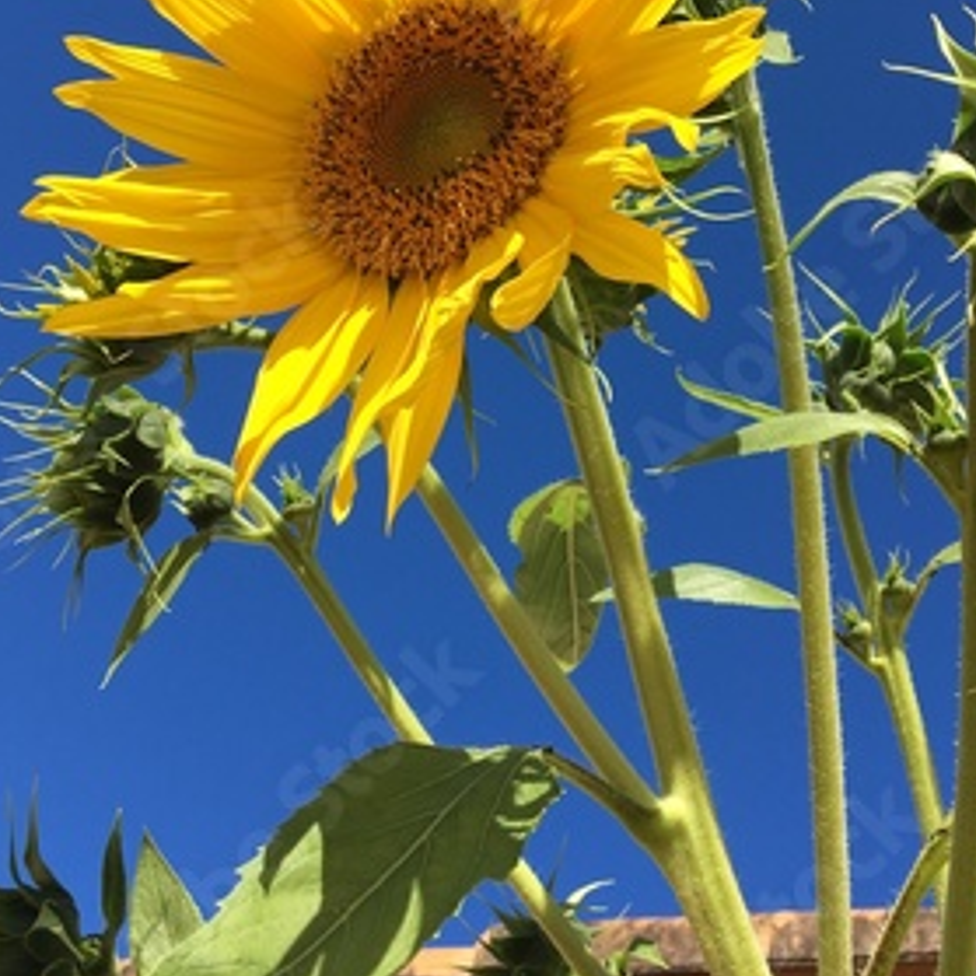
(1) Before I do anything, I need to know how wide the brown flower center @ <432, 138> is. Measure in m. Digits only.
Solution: 0.072
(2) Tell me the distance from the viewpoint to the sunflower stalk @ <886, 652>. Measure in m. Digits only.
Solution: 0.737
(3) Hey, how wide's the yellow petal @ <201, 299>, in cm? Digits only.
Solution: 1.4
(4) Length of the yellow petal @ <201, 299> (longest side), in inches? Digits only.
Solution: 2.8
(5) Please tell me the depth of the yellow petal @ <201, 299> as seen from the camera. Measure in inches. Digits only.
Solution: 26.4
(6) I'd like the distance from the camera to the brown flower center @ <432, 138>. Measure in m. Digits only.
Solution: 0.729
